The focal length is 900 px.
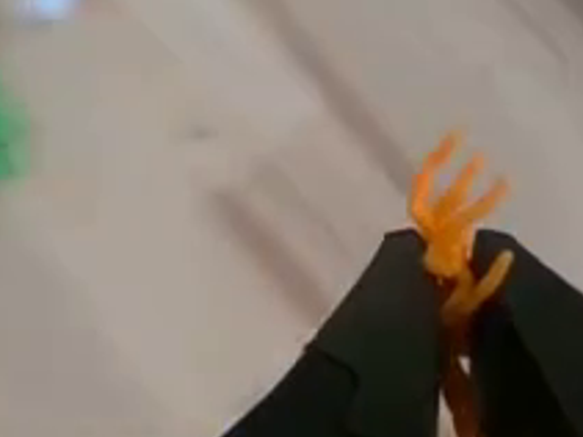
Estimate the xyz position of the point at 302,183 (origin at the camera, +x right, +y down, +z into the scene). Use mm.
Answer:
(4, -10, 256)

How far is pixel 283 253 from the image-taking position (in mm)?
258

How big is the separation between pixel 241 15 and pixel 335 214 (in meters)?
0.063

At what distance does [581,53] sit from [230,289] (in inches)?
4.73

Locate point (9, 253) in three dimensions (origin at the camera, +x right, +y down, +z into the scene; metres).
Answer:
(-0.079, 0.009, 0.265)

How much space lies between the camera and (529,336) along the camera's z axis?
2.99 inches

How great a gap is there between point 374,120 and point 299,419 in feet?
0.637

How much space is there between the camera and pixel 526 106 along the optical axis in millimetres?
248

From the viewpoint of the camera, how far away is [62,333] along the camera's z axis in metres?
0.265

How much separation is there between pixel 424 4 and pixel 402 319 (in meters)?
0.185

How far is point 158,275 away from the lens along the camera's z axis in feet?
0.858

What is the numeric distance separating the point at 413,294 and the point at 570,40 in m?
0.183

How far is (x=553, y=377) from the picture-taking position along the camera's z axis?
0.069 meters

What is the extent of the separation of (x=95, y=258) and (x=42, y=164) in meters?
0.031

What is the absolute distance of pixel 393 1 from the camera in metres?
0.249

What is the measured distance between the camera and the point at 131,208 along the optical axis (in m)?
0.261

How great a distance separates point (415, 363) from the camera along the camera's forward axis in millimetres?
72

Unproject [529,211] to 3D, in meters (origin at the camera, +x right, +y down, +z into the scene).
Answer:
(0.068, -0.002, 0.251)
